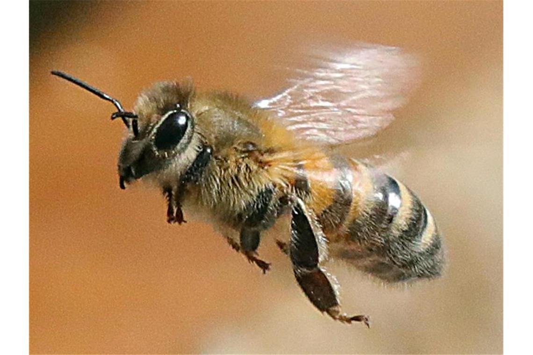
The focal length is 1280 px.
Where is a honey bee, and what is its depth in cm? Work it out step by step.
Location: (289, 170)
Edges: (54, 74), (435, 223)
Size in pixels = √((435 - 54)² + (223 - 74)²) = 409 px
True size ≈ 1.5 cm
Distance from the camera = focal length × true size / size in pixels = 1280 × 1.5 / 409 = 4.7 cm
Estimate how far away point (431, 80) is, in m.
0.049
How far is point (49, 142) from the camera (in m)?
0.050
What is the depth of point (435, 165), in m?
0.049
